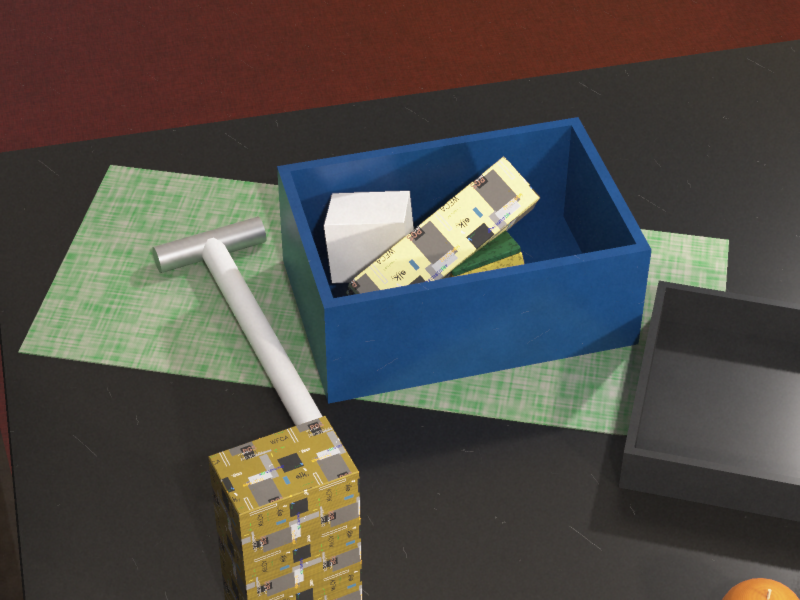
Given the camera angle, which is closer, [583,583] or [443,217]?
[583,583]

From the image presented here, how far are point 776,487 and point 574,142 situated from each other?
1.344 feet

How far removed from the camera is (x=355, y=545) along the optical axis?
4.231 ft

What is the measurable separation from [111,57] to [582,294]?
74.05 inches

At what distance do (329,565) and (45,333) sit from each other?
17.67 inches

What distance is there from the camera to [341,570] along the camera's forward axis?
4.273 feet

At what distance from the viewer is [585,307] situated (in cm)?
153.2

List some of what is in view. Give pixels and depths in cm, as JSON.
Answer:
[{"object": "box", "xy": [452, 231], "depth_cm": 153.3}]

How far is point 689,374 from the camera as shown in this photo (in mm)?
1553

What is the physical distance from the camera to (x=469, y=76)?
3156mm

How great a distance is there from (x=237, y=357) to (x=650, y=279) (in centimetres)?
41.2

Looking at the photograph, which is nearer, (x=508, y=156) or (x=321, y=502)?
(x=321, y=502)

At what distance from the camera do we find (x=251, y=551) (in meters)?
1.237

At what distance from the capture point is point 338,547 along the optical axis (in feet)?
4.204

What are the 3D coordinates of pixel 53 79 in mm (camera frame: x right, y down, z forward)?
(-649, -413, 3147)

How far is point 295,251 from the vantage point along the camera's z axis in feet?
5.136

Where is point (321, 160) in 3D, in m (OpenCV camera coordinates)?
(-0.074, -0.132, 1.593)

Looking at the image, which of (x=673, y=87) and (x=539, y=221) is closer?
(x=539, y=221)
